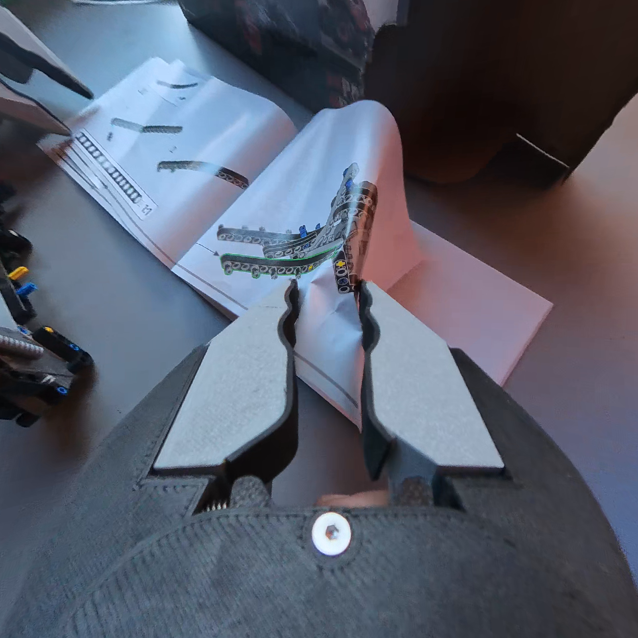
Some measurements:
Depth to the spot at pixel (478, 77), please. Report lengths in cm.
Approximately 18.5 centimetres
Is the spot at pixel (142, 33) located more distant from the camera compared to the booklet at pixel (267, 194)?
Yes
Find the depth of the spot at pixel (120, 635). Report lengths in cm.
Approximately 4.2 centimetres
